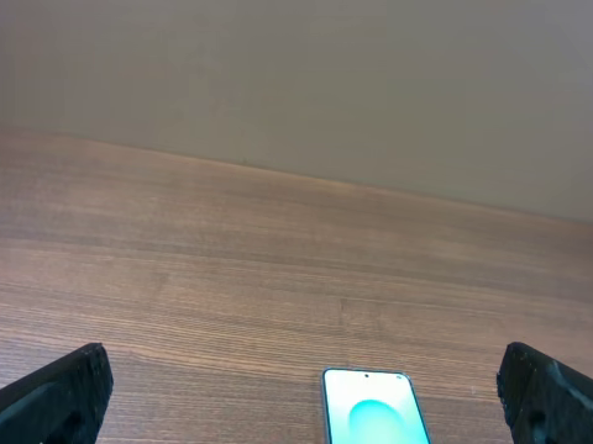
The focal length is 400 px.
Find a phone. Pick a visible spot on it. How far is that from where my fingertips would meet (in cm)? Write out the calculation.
Where the fingertips would meet: at (304, 364), depth ≈ 9.5 cm
Phone: at (372, 408), depth ≈ 28.1 cm
Ahead = object depth − fingertip depth = 28.1 − 9.5 = 18.6 cm
Right of the fingertips ≈ 4.6 cm
Down from the fingertips ≈ 9.7 cm
Total distance = √(ahead² + right² + down²) = √(18.6² + 4.6² + 9.7²) = 21.5 cm
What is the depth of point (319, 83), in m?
0.553
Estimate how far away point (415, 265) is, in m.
0.462
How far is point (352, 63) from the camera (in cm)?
54.1
